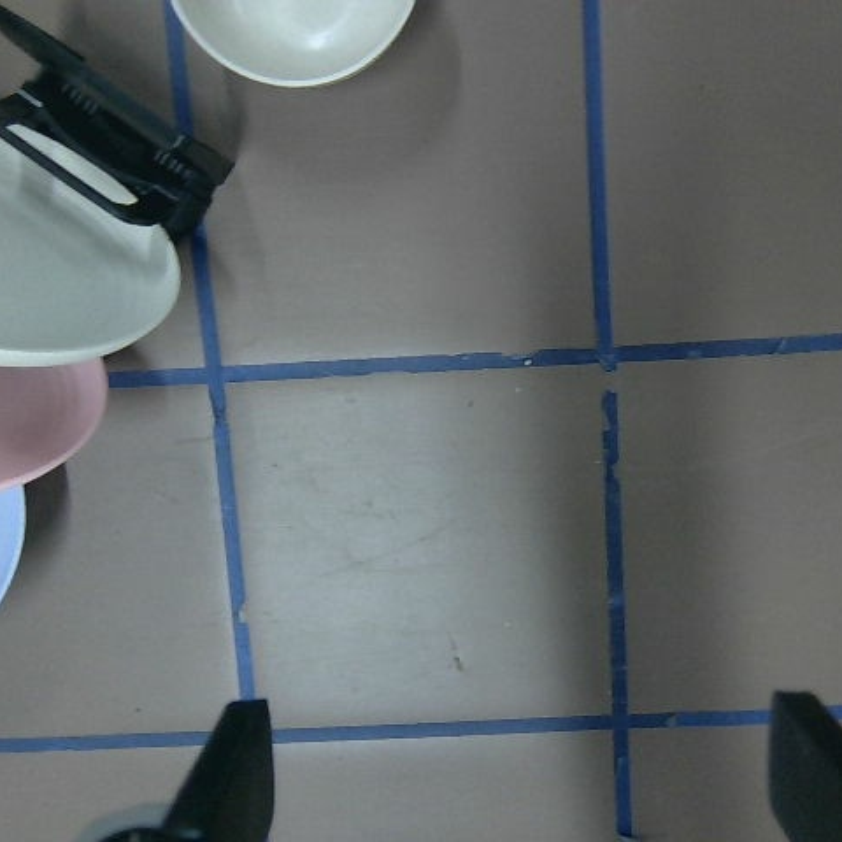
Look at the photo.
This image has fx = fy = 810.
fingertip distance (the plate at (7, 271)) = 36 centimeters
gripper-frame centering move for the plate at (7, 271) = 23 centimeters to the left; 11 centimeters up
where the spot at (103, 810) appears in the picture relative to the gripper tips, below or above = below
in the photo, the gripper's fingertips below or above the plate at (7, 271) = below
